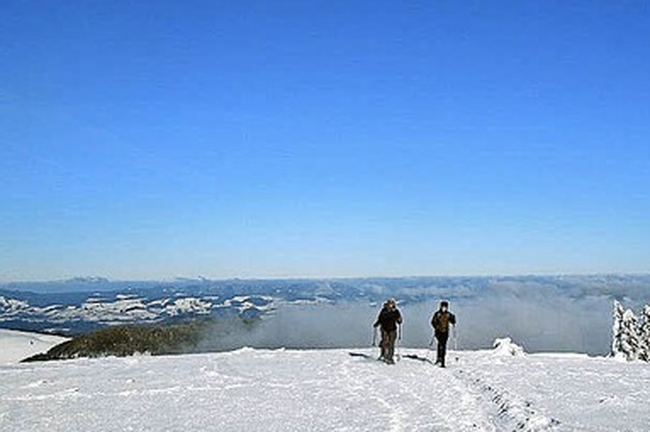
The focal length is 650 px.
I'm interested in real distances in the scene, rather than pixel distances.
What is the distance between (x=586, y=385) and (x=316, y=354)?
11638 millimetres

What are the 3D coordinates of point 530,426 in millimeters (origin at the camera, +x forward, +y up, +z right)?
(11872, -3961, 3862)

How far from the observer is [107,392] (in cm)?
1797

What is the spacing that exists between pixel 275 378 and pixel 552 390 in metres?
8.07

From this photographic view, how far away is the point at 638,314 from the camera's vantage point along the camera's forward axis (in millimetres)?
38811

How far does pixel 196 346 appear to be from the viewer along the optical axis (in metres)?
48.9

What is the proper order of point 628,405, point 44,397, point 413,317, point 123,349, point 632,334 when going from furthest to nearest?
point 413,317 → point 123,349 → point 632,334 → point 44,397 → point 628,405

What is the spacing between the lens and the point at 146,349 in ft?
158

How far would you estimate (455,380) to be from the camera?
18.7m

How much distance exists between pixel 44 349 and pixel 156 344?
8881 mm

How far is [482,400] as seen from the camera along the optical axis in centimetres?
1500

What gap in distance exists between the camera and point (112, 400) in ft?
54.7

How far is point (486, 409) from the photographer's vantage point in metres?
13.9

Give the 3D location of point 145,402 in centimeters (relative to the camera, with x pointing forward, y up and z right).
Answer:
(1628, -448, -423)

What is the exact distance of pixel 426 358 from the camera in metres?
25.0

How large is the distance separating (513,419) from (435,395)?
11.6 feet

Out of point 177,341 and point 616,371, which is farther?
point 177,341

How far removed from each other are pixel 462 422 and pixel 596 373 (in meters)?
9.33

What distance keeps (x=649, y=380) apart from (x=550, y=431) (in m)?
8.38

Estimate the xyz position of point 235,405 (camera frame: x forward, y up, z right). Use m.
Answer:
(15.48, -4.41, -2.02)

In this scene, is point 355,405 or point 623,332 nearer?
point 355,405

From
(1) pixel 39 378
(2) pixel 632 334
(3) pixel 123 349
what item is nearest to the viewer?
(1) pixel 39 378

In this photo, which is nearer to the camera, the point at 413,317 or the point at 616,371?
the point at 616,371
